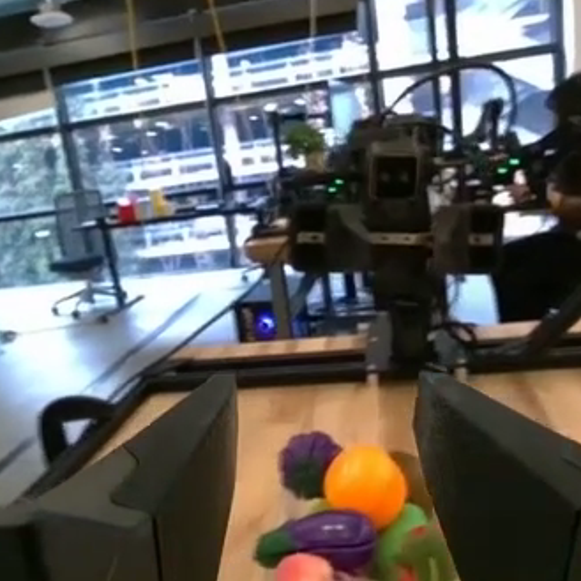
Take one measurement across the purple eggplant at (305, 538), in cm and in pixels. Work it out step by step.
Real size ≈ 7.0 cm
Edges: (261, 537), (375, 542)
Size in pixels = √((375 − 261)² + (542 − 537)²) = 114 px
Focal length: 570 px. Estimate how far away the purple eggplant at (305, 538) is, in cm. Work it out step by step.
Distance = focal length × real size / size in pixels = 570 × 7.0 / 114 = 35.0 cm
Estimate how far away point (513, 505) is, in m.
0.07
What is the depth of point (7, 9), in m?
4.39
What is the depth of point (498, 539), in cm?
7.4
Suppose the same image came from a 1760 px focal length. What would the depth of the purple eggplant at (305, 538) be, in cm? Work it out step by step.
Distance = focal length × real size / size in pixels = 1760 × 7.0 / 114 = 108.1 cm
